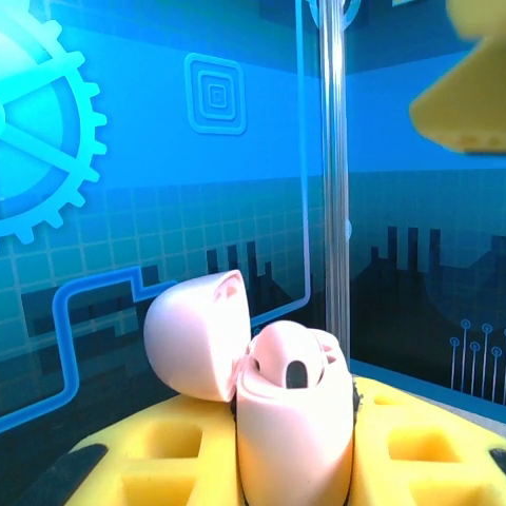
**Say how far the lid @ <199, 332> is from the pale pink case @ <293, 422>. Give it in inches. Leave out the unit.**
0.9

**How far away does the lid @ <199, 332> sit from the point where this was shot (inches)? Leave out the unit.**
2.8

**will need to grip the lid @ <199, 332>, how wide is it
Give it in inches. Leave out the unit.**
0.8

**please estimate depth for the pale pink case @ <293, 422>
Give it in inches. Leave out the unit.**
2.6

